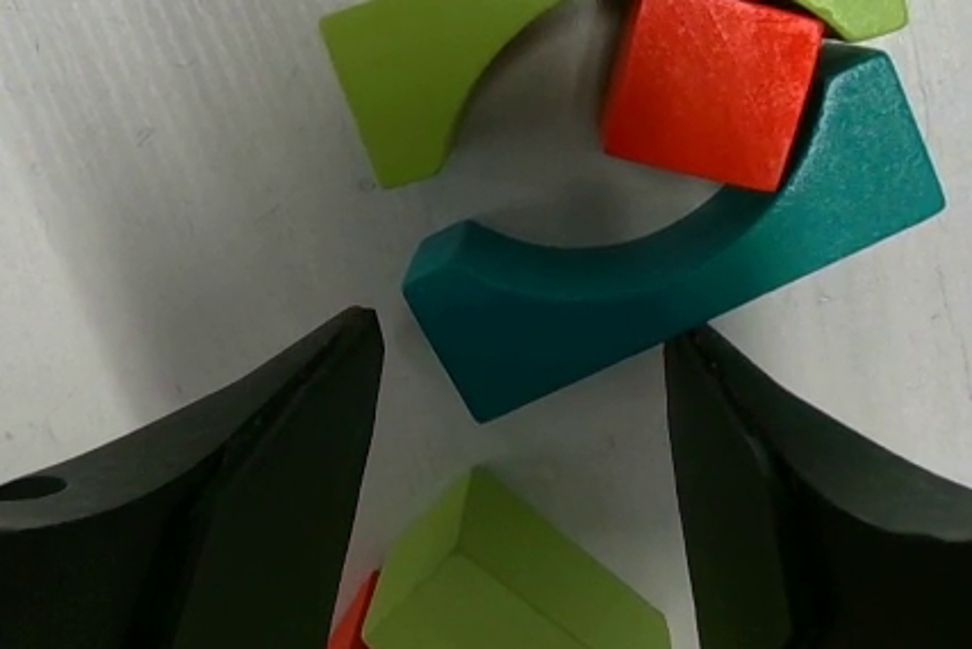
1. Putting the red block located at 711,71 and the lime-green block located at 495,611 in a lunchbox without changing their sideways order in the image, on which side does the lime-green block located at 495,611 end up: left or right?
left
2. If I stand where the camera is, which way do I move my hand to go from the red block located at 711,71 to the lime-green block located at 495,611, left or right?
left
3. If the picture were mirrored top-to-bottom, would the teal block located at 520,319 then sit nearer the bottom edge than the lime-green block located at 495,611?
yes
